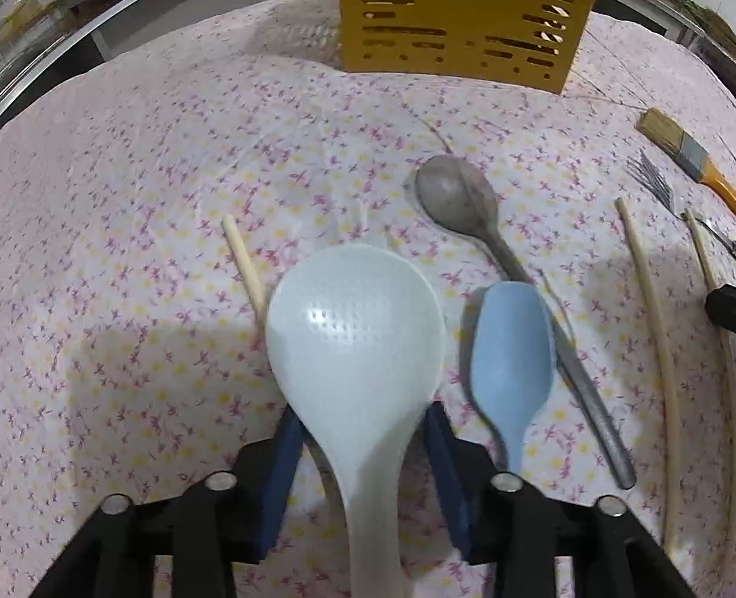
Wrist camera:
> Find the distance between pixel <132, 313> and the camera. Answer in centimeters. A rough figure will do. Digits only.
14
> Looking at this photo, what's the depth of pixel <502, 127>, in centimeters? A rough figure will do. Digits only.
18
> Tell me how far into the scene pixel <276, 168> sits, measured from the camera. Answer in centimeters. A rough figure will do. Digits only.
17
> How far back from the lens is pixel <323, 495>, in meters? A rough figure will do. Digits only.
0.11
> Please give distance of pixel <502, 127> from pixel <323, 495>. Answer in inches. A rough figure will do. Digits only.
8
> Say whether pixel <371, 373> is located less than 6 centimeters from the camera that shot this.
No.
